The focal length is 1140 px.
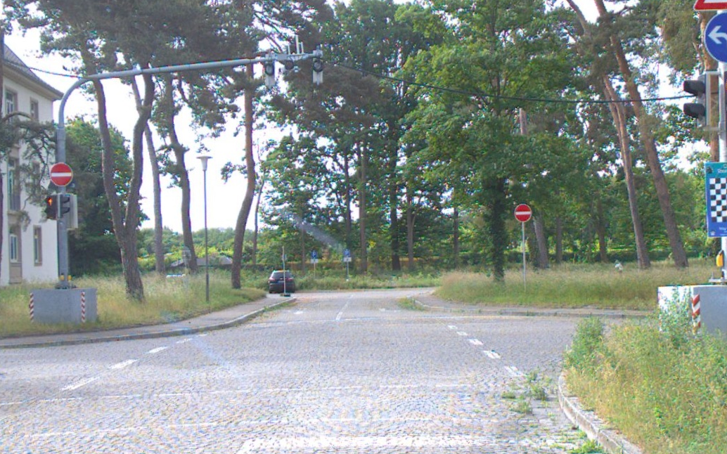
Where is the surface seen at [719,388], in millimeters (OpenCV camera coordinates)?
(2678, 1152, 8417)

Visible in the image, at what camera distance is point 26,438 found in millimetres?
11295

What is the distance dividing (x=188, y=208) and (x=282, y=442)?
187ft

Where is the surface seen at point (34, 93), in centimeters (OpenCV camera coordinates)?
(-1890, -729, 6629)

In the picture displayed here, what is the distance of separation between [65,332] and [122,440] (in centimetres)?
1910

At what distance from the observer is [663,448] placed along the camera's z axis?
338 inches

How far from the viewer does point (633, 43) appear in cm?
4115

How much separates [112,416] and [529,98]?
32.3 meters

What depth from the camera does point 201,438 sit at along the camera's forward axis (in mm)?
10382

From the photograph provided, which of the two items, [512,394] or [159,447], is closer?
[159,447]

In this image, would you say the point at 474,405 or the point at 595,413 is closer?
the point at 595,413

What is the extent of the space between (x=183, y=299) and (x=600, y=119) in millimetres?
43684

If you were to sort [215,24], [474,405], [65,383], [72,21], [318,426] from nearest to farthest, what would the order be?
[318,426]
[474,405]
[65,383]
[72,21]
[215,24]

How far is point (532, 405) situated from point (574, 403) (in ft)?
1.82

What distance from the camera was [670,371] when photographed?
33.5 feet

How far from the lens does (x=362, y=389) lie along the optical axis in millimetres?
14056

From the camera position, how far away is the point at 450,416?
457 inches

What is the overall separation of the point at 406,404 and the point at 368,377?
3312 millimetres

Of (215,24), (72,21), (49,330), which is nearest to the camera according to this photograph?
(49,330)

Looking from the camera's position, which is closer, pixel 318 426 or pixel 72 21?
pixel 318 426

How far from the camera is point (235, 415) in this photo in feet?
38.9

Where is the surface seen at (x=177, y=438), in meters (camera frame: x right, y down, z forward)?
(-1.71, 1.86, 10.46)

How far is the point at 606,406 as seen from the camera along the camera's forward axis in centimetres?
1050
